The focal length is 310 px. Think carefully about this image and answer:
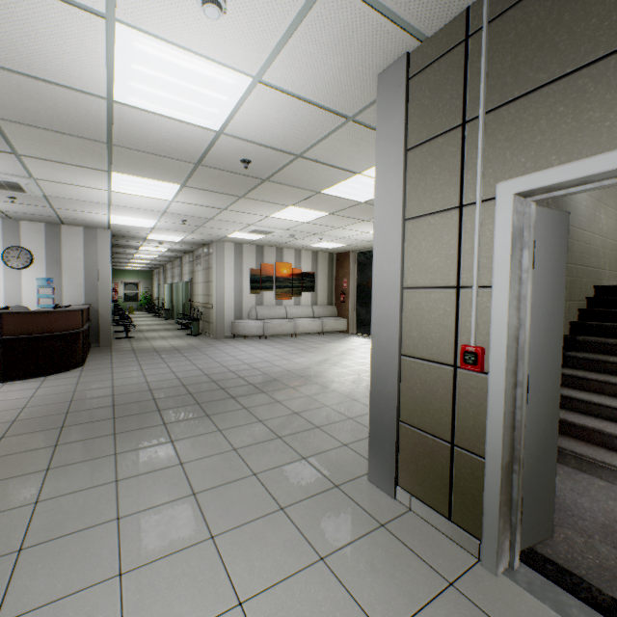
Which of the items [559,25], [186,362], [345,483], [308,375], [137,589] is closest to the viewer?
[559,25]

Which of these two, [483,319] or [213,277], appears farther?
[213,277]

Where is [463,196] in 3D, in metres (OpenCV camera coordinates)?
(0.95, -0.69, 1.89)

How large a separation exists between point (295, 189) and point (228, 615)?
5.02 m

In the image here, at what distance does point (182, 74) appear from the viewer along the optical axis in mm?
2461

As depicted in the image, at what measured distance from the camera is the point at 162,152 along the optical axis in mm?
3844

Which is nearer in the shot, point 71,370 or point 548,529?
point 548,529

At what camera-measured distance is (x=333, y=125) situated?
125 inches

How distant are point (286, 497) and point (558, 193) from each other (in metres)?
2.61

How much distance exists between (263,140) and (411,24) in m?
1.92

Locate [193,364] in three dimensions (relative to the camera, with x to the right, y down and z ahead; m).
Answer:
(-2.49, 1.22, 6.66)

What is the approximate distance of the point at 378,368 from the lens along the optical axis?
2.47 metres

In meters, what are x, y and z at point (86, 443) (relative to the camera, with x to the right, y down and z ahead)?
(-2.27, 1.38, 3.14)

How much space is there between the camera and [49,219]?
750cm

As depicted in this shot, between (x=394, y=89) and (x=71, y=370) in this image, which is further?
(x=71, y=370)

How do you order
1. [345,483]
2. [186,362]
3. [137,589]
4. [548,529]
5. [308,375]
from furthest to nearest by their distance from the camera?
[186,362], [308,375], [345,483], [548,529], [137,589]

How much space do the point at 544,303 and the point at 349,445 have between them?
220cm

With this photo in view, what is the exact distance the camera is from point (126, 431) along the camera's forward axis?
3.44 m

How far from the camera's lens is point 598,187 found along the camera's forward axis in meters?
1.45

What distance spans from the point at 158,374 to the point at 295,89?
17.2 ft

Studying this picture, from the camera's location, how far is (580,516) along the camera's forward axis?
220cm

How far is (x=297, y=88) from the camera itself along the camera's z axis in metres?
2.60

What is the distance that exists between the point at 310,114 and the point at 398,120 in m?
1.08
